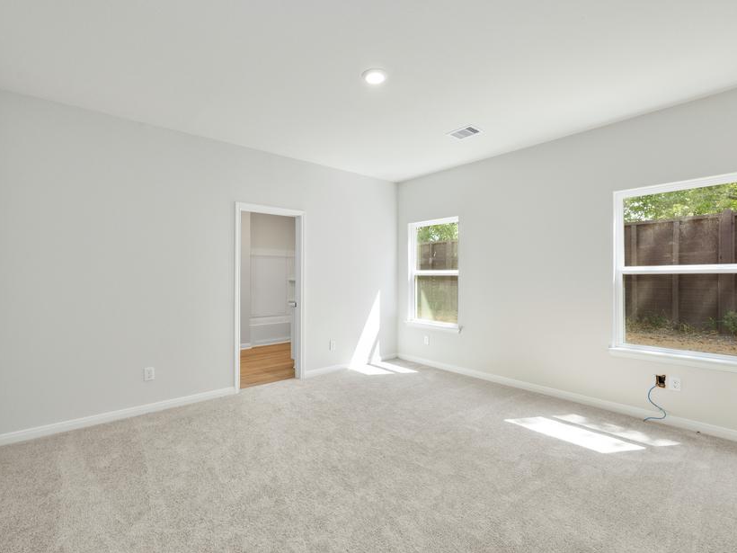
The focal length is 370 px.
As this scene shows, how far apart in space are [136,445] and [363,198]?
3.79m

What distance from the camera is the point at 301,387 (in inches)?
163

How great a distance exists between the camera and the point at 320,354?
4.65 metres

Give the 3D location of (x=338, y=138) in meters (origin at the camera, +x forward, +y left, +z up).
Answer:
(3.75, 0.31, 1.39)

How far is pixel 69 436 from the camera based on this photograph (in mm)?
2788

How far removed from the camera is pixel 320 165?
15.3 ft

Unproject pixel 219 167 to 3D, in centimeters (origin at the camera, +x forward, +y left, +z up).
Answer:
(378, 154, 112)

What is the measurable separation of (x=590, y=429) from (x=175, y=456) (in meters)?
3.20

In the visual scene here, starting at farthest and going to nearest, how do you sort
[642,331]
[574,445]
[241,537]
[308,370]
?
[308,370] > [642,331] > [574,445] > [241,537]

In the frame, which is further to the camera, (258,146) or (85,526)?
(258,146)

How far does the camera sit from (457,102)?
3.05 meters

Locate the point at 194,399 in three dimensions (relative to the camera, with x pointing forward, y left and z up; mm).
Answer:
(3602, 1725, -1218)

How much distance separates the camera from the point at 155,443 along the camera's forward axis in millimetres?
2706

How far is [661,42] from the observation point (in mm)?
2314

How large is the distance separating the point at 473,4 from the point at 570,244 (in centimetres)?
259

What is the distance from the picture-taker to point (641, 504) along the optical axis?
2.11m

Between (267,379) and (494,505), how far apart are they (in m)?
3.06

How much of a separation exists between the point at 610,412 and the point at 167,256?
4.35 m

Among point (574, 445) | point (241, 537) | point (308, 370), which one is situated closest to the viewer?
point (241, 537)

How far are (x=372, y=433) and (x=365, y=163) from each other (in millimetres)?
3125

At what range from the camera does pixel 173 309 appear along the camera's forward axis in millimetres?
3470

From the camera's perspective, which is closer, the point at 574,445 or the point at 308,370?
the point at 574,445

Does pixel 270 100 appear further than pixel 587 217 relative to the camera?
No
